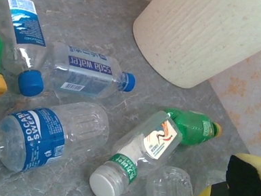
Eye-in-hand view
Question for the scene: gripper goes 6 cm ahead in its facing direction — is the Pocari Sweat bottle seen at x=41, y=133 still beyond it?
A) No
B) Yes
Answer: B
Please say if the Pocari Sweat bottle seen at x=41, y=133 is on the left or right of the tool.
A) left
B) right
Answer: A
